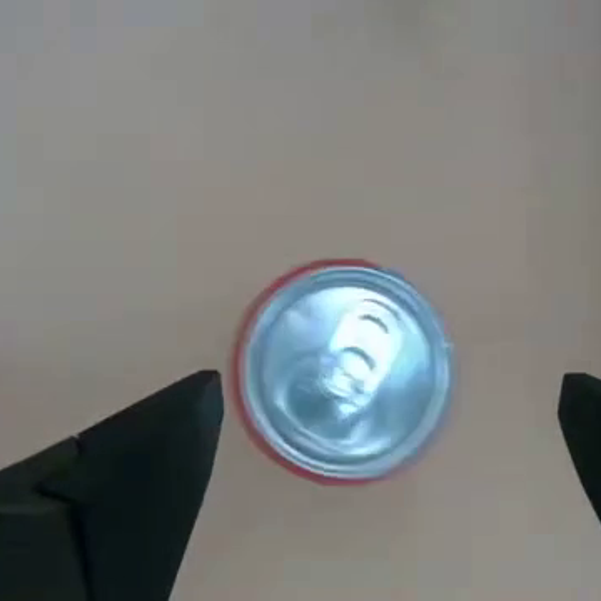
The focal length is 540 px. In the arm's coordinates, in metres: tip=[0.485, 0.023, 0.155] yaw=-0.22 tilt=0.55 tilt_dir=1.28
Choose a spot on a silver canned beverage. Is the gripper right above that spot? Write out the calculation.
Silver canned beverage: at (343, 351)
Spot straight below the gripper: (377, 397)
Gap right in the picture: about -0.009 m
Gap up in the picture: about 0.012 m
Picture right, in the arm's axes = (cos(yaw), sin(yaw)) = (cos(-0.22), sin(-0.22)) = (0.976, -0.218)
Picture up, in the arm's axes = (-sin(yaw), cos(yaw)) = (0.218, 0.976)
Move = gap right * picture right + gap up * picture up = -0.009 * (0.976, -0.218) + 0.012 * (0.218, 0.976) = (-0.006, 0.014) m
New position = tip + move = (0.485, 0.023) + (-0.006, 0.014) = (0.479, 0.037) m
Length of the move = sqrt((-0.006)^2 + 0.014^2) = 0.015 m
Lined up (within 0.02 m)? 0.015 < 0.02, so yes
